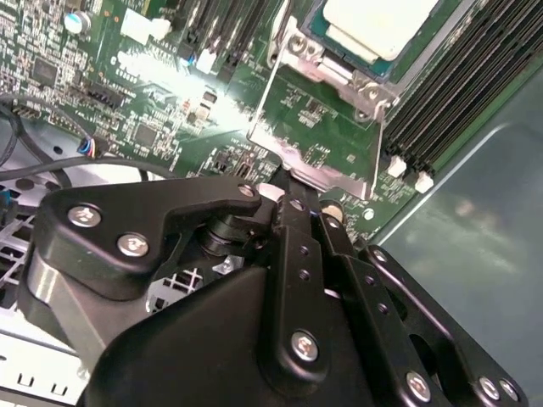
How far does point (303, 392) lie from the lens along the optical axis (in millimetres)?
59

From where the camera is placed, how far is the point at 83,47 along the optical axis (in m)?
0.168

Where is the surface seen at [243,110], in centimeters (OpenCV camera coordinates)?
(-1.4, -5.0, 18.6)

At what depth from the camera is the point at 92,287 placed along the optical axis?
67mm

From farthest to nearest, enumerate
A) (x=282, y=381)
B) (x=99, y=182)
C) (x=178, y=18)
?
(x=99, y=182) → (x=178, y=18) → (x=282, y=381)

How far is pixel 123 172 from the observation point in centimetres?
22.3

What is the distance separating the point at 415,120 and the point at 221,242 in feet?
0.439

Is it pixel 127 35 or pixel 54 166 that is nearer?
pixel 127 35

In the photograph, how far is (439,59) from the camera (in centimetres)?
16.7

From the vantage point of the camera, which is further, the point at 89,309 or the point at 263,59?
the point at 263,59

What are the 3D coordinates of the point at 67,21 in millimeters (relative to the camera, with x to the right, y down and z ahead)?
(-94, -84, 154)

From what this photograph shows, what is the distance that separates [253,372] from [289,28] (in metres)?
0.150

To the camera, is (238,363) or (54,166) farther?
(54,166)

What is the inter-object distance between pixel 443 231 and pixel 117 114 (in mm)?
195

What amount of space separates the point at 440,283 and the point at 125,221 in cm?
20.8

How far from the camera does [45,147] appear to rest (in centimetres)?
21.3

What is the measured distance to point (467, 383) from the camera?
79 mm

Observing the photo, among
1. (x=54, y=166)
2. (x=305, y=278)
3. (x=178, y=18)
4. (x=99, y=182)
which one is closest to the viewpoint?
(x=305, y=278)

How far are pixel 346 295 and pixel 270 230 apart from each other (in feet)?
0.114

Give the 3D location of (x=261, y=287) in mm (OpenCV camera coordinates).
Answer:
(-2, 21, 81)

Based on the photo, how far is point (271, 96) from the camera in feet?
0.593

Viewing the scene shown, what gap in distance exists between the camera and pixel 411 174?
0.187m

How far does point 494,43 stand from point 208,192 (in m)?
0.160
